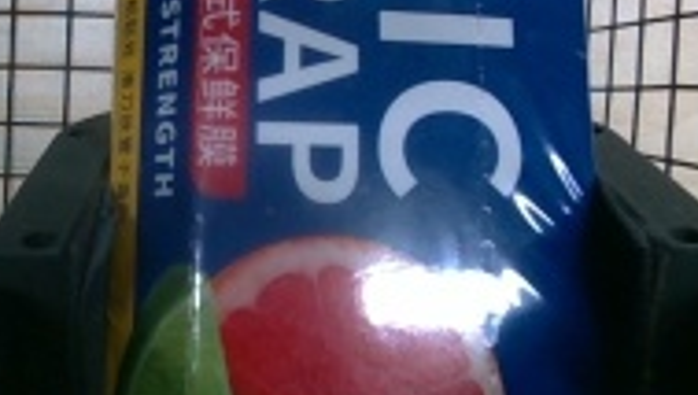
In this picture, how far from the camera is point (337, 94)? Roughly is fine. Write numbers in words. eight centimetres
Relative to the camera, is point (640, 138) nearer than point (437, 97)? no
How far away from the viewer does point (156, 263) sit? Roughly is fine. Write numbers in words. eight centimetres
